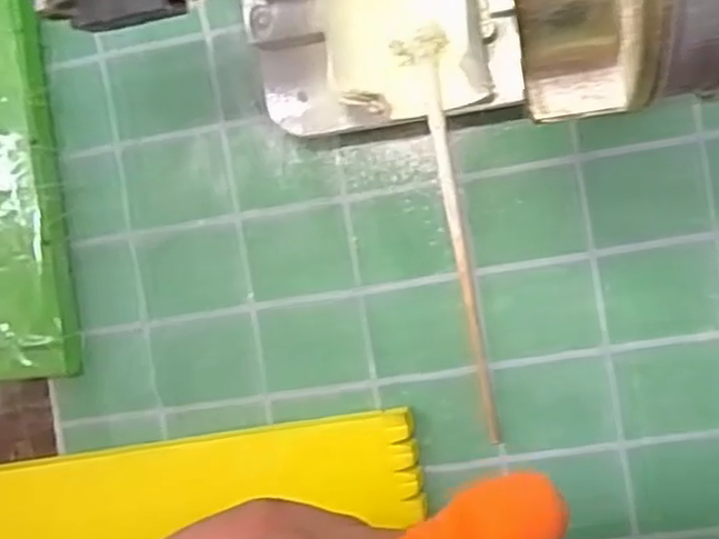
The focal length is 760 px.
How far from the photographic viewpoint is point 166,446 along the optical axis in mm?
338

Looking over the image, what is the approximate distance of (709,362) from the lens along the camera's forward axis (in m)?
0.282

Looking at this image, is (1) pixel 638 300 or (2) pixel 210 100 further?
(2) pixel 210 100

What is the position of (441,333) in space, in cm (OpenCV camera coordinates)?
(3.5, 2.6, 31.0)

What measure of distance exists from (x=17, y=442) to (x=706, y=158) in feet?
1.048

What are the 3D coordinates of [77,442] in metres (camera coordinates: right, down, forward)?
(-0.121, 0.076, 0.357)

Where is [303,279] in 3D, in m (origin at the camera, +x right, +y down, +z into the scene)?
(-0.021, 0.004, 0.322)

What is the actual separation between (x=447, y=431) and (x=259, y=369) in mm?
83

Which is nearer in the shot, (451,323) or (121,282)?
(451,323)

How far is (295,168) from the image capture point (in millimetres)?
318

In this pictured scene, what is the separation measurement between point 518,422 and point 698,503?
0.256 feet

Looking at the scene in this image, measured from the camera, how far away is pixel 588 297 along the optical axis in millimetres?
292

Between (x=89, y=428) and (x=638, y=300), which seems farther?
(x=89, y=428)

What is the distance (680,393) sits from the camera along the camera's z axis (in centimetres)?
28.6

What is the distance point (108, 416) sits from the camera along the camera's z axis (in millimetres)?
349

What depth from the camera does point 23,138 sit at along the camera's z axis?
33.3 cm

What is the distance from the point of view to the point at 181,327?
334 millimetres

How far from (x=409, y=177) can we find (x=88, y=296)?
147 mm

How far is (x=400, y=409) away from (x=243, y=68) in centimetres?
15.6

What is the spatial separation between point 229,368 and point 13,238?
10.4cm

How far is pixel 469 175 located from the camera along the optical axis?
0.980ft
